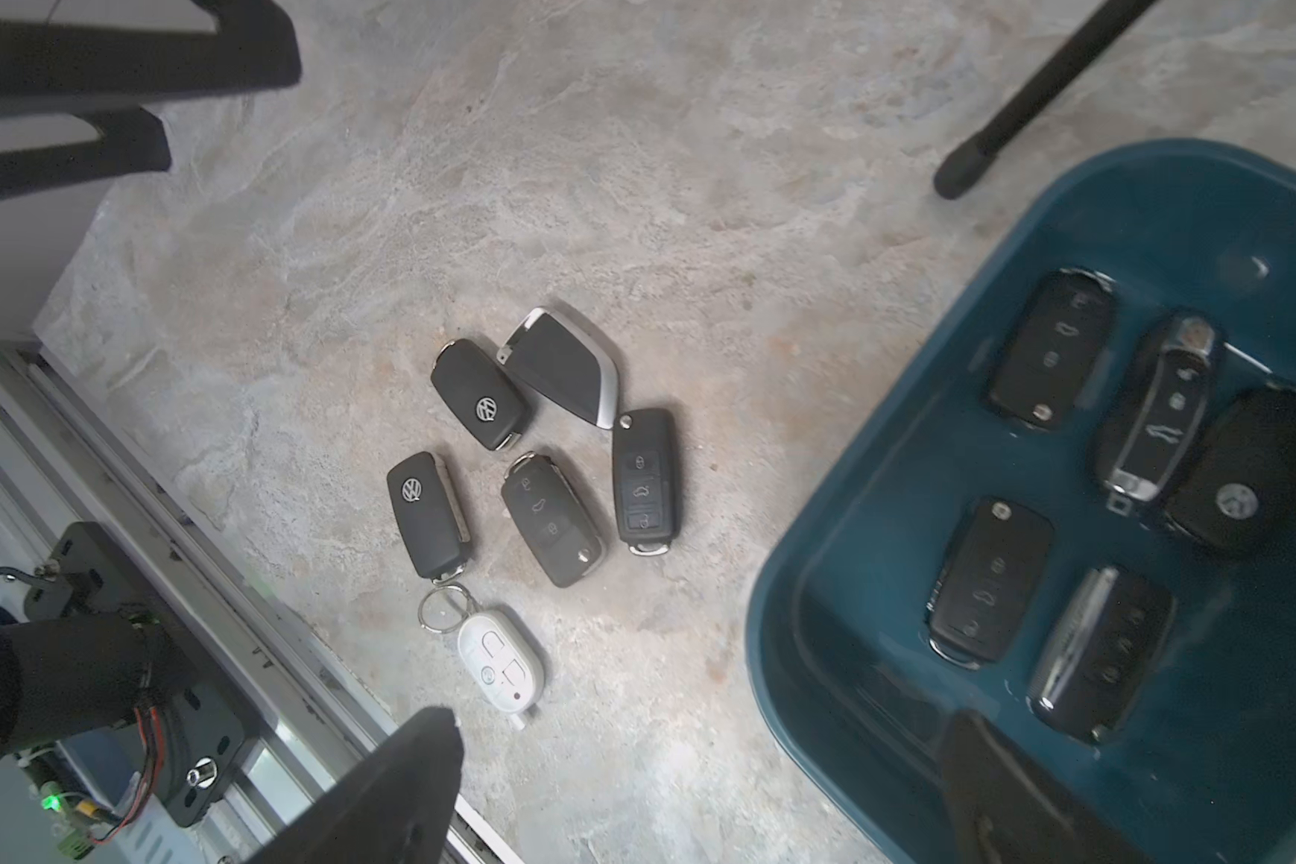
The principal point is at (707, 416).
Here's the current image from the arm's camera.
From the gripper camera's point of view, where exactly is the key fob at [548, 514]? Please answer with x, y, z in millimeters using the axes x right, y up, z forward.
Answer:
(-78, -38, 264)
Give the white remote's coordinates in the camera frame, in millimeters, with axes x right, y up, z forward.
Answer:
(-107, -106, 266)
